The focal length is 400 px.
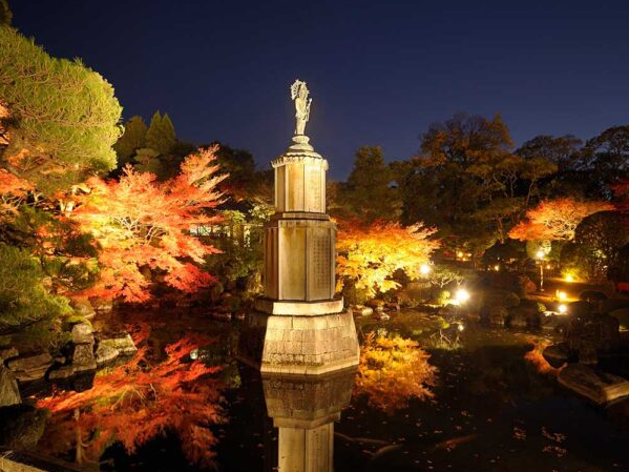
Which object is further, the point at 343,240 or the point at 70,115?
the point at 343,240

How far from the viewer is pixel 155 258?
1514 cm

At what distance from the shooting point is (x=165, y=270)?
21.4 m

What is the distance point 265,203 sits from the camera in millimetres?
23634

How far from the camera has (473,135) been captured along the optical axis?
30.6 meters

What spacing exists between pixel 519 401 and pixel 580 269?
16.2 m

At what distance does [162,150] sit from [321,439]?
86.0 feet

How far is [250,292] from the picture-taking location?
19881 millimetres

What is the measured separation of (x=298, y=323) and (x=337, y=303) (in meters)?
1.53

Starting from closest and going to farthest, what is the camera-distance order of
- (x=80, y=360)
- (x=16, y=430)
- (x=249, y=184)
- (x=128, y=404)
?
(x=16, y=430), (x=128, y=404), (x=80, y=360), (x=249, y=184)

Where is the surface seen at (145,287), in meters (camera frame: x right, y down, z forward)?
(-8.42, 2.56, 19.58)

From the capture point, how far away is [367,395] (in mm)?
9766

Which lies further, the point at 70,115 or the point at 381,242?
the point at 381,242

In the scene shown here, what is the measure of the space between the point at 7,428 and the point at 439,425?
838 centimetres

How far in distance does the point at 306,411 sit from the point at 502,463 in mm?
3872

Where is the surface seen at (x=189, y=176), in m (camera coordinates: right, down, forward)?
(-5.34, -2.55, 17.00)

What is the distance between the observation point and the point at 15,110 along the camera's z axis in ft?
24.5

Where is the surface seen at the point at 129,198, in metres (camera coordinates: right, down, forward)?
(-6.52, -1.33, 13.95)

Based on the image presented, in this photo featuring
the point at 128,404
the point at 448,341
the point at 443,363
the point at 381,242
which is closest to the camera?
the point at 128,404

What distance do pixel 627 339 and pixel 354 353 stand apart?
32.9ft

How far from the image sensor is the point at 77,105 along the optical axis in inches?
326

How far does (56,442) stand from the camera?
275 inches
